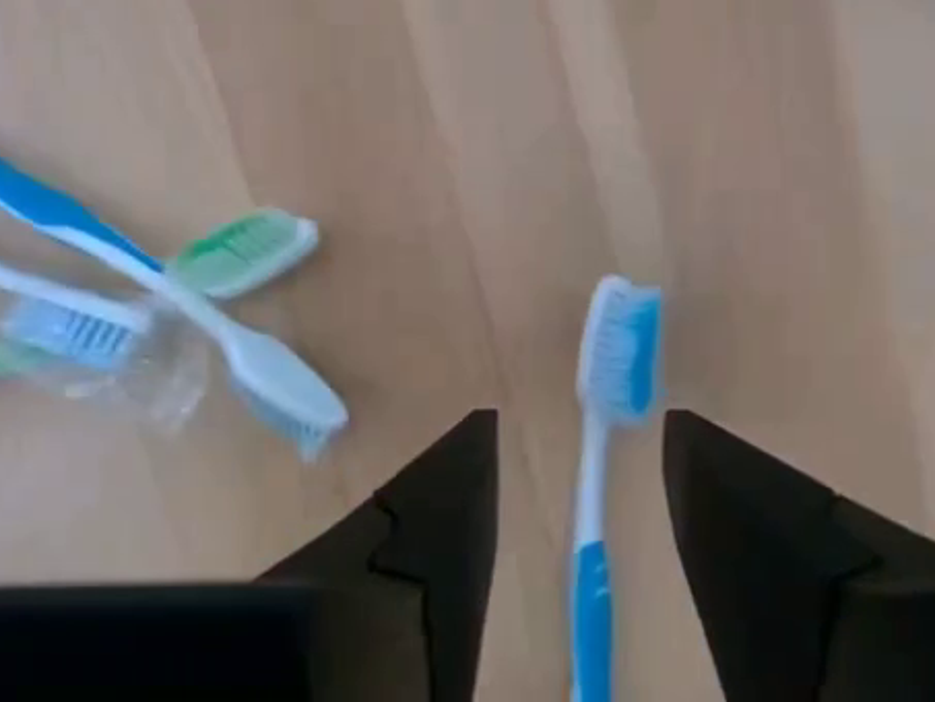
I need to center on the green toothbrush at pixel (261, 244). Shift left or right?
Left.

How far ahead of your fingertips is the green toothbrush at pixel (261, 244), counting only the way the gripper faces?
58 millimetres.

In the camera on the hand, the green toothbrush at pixel (261, 244) is how much up or down from the gripper center line?
18 millimetres up.

